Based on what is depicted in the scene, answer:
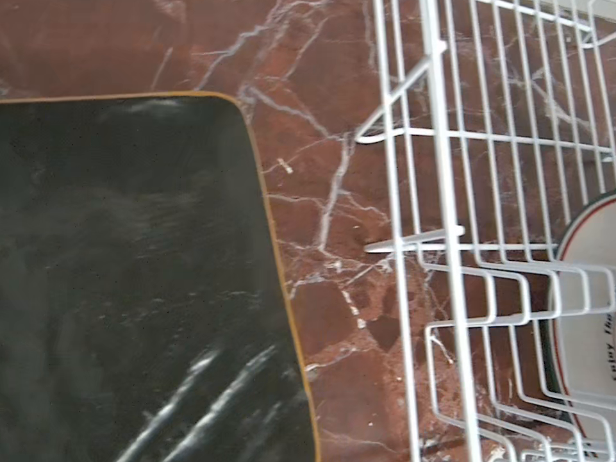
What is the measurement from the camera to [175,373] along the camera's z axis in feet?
0.671

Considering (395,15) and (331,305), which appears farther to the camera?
(395,15)

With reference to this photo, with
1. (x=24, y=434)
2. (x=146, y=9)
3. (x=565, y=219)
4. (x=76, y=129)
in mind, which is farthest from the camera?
(x=565, y=219)

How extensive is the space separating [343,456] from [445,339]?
0.110 meters

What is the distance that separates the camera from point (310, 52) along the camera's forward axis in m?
0.312

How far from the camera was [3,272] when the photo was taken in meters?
0.179

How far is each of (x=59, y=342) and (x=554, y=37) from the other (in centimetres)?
48.3

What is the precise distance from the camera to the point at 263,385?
220 millimetres

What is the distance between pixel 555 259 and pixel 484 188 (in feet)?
0.241

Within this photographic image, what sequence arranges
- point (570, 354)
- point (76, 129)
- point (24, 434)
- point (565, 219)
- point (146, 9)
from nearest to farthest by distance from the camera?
point (24, 434) → point (76, 129) → point (146, 9) → point (570, 354) → point (565, 219)

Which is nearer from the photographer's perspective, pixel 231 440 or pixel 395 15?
pixel 231 440

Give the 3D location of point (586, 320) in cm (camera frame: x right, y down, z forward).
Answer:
(20.7, 6.3, 32.8)

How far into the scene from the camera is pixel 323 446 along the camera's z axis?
0.271m

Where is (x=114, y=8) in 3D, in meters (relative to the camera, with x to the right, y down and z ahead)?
(-0.117, -0.125, 0.259)

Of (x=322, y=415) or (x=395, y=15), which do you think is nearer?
(x=322, y=415)

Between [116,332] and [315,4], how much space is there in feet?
0.828

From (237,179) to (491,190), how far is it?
0.768ft

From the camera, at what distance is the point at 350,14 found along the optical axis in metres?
0.333

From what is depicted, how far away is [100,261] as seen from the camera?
197 millimetres

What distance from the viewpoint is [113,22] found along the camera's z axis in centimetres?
25.8

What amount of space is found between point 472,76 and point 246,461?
1.087 ft

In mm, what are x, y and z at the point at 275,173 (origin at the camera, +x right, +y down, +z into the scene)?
(-22, -35, 286)

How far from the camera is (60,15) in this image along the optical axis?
0.246 metres
